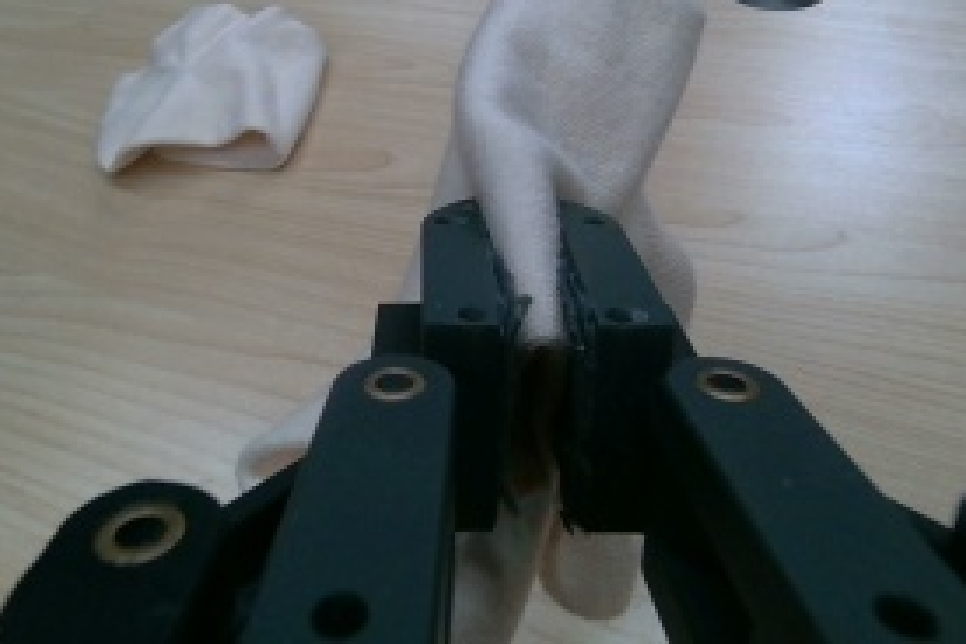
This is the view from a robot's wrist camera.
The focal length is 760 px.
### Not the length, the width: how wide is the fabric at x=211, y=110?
about 0.095 meters

